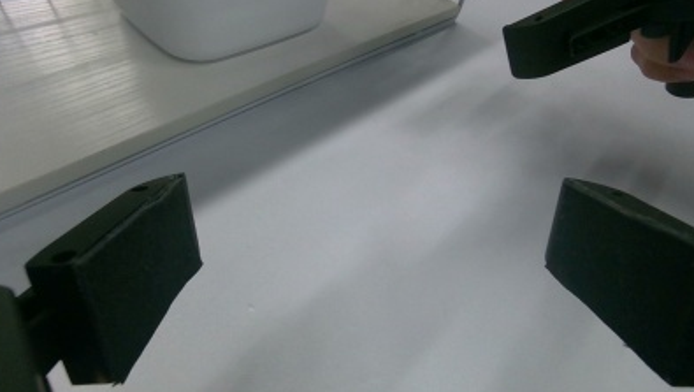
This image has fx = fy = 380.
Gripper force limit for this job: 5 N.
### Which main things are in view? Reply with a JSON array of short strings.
["black gripper fingers", "white container", "pale board", "white surface", "another black tool part", "part of a hand"]

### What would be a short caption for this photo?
Open gripper above a white surface

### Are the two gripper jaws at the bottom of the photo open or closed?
The jaws are open, with a wide gap between them.

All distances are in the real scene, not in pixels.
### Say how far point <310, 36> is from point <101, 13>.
~132 millimeters

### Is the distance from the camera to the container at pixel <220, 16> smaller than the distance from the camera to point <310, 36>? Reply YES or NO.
YES

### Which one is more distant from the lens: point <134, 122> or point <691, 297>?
It's point <134, 122>.

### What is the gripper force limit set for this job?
5 N

